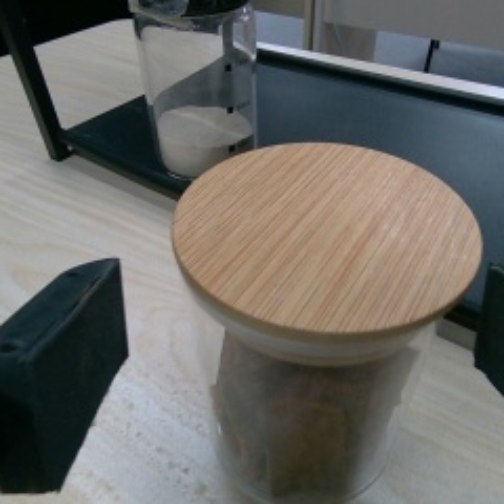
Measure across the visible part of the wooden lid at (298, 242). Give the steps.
Actual size ≈ 6.5 cm
Endpoints: (173, 242), (479, 242)
Size in the image = 479 - 173 = 306 px
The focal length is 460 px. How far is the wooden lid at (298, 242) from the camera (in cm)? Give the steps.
Depth = focal length * actual size / size in the image = 460 * 6.5 / 306 = 9.8 cm
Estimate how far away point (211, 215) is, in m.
0.104
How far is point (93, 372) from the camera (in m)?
0.084
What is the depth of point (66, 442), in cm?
7.5
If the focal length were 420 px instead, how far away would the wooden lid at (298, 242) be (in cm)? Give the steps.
Depth = focal length * actual size / size in the image = 420 * 6.5 / 306 = 8.9 cm
